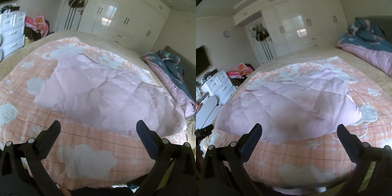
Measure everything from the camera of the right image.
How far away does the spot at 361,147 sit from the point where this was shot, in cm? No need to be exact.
about 6 centimetres
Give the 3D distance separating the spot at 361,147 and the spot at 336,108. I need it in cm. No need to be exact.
about 14 centimetres
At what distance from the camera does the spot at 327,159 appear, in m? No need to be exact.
about 0.19 metres
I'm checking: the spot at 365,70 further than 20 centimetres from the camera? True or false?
true
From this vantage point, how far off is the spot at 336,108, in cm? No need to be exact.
about 19 centimetres
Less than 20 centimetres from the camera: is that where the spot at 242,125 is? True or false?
false
